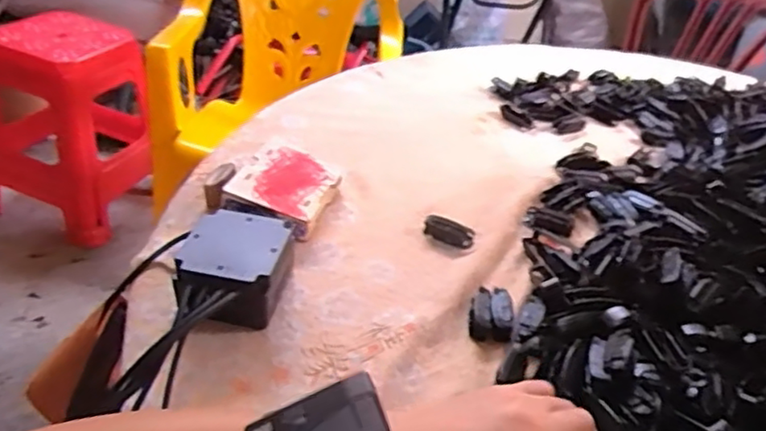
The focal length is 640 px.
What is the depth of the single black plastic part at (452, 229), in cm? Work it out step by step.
Edges: (424, 223), (473, 241)
Actual size ≈ 5.0 cm
Size in pixels = √((473 - 424)² + (241 - 223)²) = 52 px
Distance = focal length × actual size / size in pixels = 640 × 5.0 / 52 = 61.5 cm
